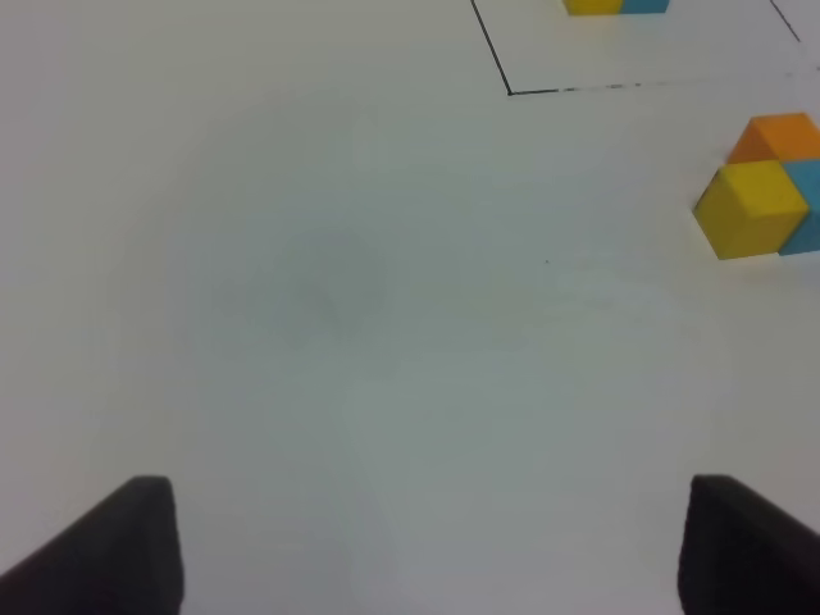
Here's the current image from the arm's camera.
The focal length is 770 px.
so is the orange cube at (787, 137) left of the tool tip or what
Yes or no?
No.
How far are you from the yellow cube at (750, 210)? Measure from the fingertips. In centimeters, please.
Approximately 37.0 centimeters.
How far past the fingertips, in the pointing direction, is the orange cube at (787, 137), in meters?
Approx. 0.355 meters.
